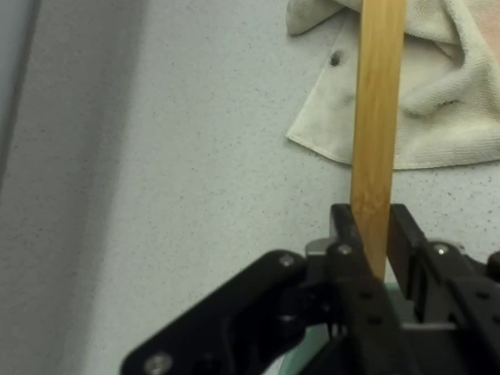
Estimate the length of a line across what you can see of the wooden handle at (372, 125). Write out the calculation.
Real span ≈ 1.5 cm
Opposite edges: (355, 125), (395, 127)
Span in pixels = √((395 − 355)² + (127 − 125)²) = 40 px
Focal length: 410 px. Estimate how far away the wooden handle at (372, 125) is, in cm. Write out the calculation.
Depth = focal length × real span ÷ span in pixels = 410 × 1.5 ÷ 40 = 15.4 cm
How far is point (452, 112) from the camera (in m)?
0.30
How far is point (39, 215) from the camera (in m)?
0.44
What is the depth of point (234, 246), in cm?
38.2
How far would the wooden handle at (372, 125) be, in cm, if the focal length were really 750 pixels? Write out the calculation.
Depth = focal length × real span ÷ span in pixels = 750 × 1.5 ÷ 40 = 28.1 cm
